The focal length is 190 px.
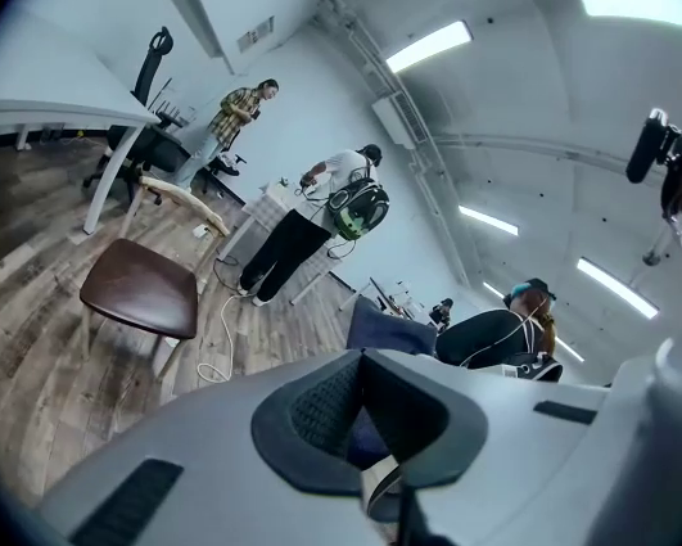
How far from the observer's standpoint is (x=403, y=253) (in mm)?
4420

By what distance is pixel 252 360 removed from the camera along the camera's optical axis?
1176 millimetres

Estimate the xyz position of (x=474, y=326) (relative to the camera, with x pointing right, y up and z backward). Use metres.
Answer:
(0.538, -0.229, -0.674)

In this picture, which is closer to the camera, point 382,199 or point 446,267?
point 382,199

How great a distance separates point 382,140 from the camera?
311.6 centimetres

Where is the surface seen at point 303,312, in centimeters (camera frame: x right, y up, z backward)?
(-43.2, -46.0, -222.2)

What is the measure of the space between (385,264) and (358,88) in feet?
11.874

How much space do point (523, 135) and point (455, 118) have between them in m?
1.114

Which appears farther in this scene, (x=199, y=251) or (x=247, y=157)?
(x=247, y=157)

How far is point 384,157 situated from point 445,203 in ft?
5.695

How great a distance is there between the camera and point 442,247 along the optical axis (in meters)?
4.701

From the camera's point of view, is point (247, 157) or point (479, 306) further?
point (479, 306)

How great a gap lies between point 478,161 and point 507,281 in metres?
3.914

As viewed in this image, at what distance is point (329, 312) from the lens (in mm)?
2816

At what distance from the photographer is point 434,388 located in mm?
65

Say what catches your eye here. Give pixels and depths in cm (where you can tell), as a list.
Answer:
- chair (143, 287)
- cloth (397, 333): 18.9 cm

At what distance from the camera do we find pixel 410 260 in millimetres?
4583

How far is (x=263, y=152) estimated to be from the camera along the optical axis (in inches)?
107.35
